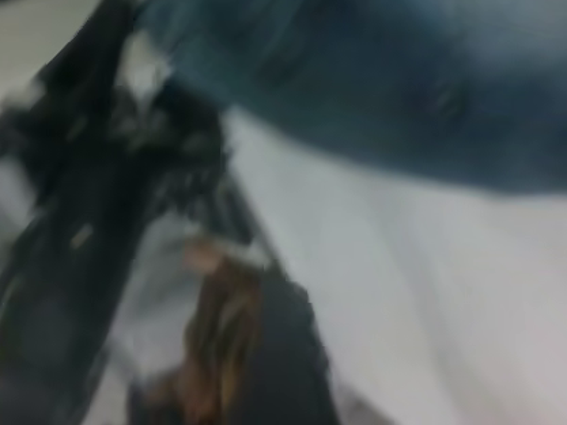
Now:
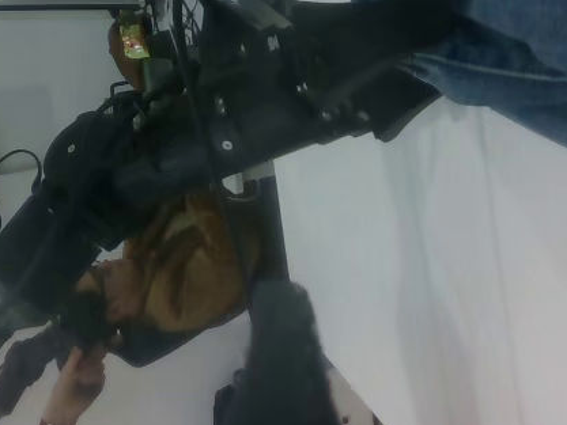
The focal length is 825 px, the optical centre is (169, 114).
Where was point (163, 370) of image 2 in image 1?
out of view
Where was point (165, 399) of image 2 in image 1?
out of view
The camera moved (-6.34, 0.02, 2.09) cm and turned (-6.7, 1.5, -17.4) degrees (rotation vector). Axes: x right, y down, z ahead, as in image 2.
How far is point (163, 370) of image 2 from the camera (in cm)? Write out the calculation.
Same point in image 1: out of view, so can't triangulate
Depth by eye ≈ 373.2 cm
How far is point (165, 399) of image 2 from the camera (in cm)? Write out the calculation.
Same point in image 1: out of view, so can't triangulate
Depth by eye ≈ 376.4 cm
